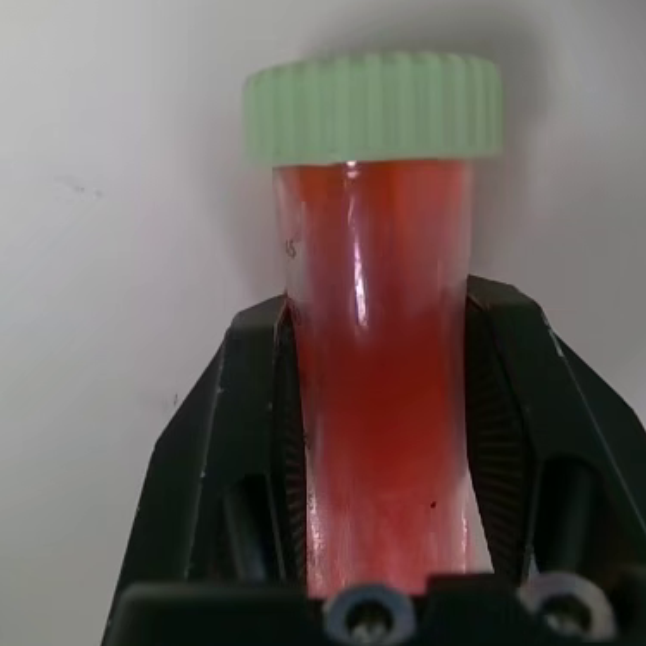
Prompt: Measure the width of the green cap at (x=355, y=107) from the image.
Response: Approximately 1.1 centimeters.

